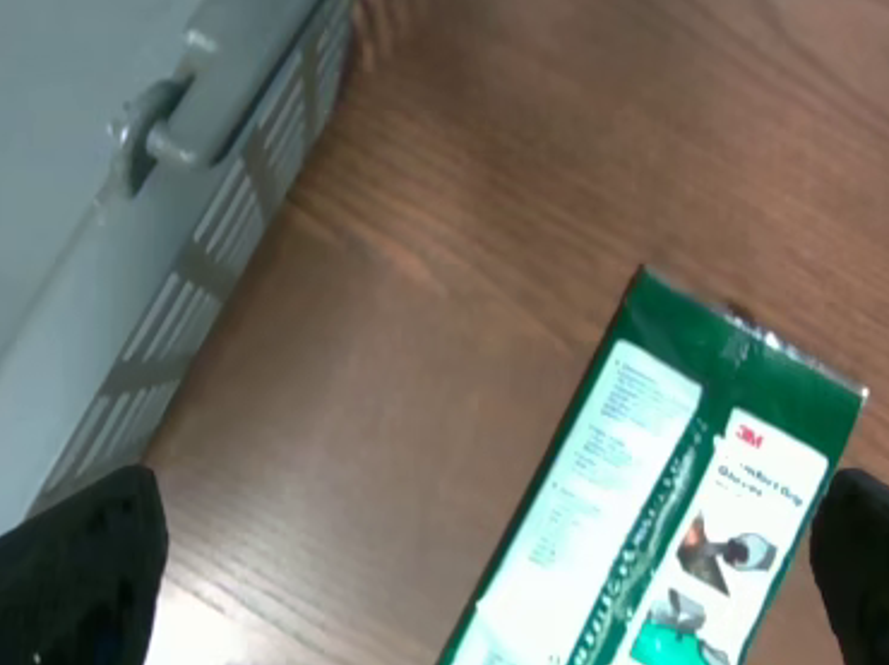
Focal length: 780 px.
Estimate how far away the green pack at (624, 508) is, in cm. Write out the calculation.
Actual span ≈ 13.4 cm
Edges: (542, 467), (776, 584)
Apparent span = √((776 − 542)² + (584 − 467)²) = 262 px
Depth = focal length × actual span ÷ apparent span = 780 × 13.4 ÷ 262 = 39.9 cm
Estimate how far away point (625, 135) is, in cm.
44.1
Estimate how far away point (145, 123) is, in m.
0.132
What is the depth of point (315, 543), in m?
0.376
